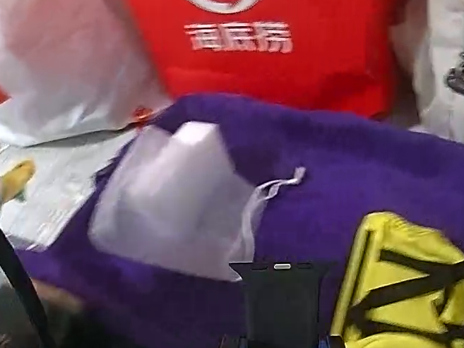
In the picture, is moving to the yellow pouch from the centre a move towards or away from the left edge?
away from
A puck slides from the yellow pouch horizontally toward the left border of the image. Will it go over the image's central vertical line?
yes
